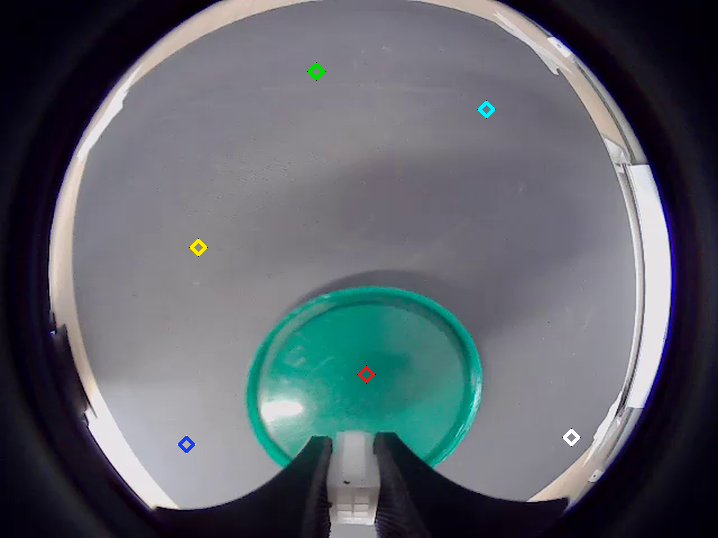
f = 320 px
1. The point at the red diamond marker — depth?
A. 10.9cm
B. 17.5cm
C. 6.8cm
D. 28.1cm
A
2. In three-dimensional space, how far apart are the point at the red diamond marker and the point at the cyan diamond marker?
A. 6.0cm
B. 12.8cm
B
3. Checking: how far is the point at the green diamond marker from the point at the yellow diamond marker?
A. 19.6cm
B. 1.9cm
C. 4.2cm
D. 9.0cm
D
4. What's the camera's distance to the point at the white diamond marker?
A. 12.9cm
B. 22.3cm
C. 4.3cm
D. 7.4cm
A
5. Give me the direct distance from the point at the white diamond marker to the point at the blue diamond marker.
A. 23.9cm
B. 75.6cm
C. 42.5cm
A
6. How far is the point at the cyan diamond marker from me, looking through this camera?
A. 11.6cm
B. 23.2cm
A
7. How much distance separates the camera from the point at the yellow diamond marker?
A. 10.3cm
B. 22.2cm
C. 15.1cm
A
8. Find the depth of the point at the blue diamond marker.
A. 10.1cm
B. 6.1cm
A
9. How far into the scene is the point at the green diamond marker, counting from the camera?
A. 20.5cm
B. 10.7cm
B
